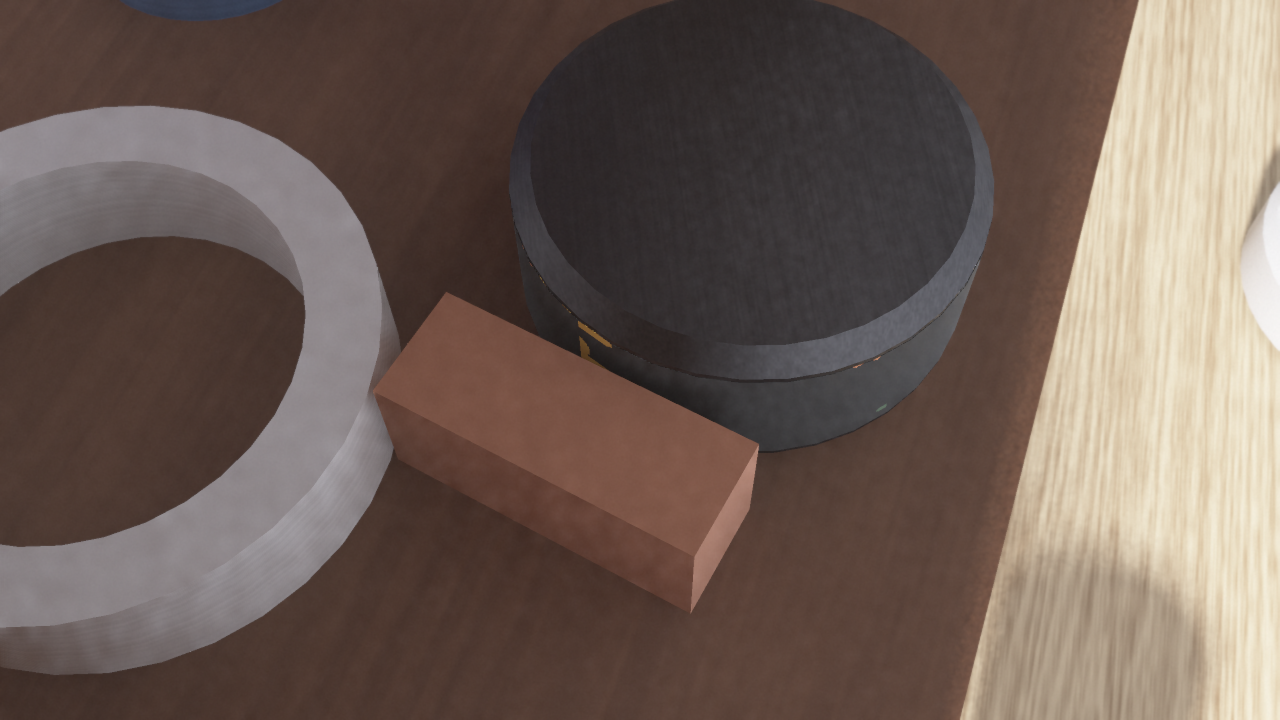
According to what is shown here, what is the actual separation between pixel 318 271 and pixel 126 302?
0.165 ft

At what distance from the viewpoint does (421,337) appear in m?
0.230

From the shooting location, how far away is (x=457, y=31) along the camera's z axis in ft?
0.982

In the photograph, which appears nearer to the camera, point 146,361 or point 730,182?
point 730,182

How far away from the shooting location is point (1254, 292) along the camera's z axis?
0.610 m

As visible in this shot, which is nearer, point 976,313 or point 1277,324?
point 976,313

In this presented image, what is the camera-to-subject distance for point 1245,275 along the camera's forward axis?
2.031 feet

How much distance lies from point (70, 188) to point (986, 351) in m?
0.174

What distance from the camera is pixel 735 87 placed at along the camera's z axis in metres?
0.245

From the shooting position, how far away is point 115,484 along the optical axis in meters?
0.246

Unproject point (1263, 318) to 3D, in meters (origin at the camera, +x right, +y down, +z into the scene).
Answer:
(0.276, -0.018, 0.607)

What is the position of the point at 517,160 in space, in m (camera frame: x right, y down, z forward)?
(-0.022, -0.035, 0.240)

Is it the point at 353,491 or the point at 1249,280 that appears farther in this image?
the point at 1249,280

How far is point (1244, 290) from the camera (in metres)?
0.620

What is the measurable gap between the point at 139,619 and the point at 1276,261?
525mm

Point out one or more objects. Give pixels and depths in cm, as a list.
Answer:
- can (752,212): 23.1 cm

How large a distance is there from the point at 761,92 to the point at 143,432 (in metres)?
0.128

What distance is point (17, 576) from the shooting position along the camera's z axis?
212 millimetres
